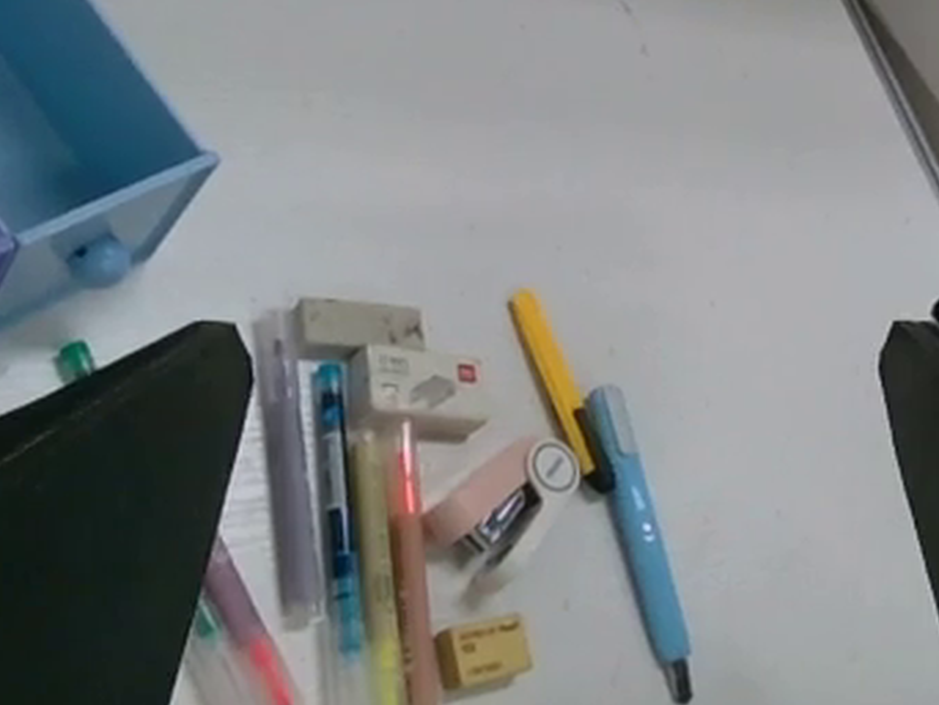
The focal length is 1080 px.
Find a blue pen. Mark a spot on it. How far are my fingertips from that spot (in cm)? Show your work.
Where the fingertips would meet: pixel (561, 344), depth ≈ 14.9 cm
Blue pen: pixel (635, 514), depth ≈ 48.0 cm
Ahead = object depth - fingertip depth = 48.0 - 14.9 = 33.1 cm
Right of the fingertips ≈ 2.0 cm
Down from the fingertips ≈ 11.2 cm
Straight-line distance = sqrt(ahead^2 + right^2 + down^2) = sqrt(33.1^2 + 2.0^2 + 11.2^2) = 35.0 cm
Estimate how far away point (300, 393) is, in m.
0.423
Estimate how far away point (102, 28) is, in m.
0.367
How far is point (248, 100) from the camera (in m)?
0.474
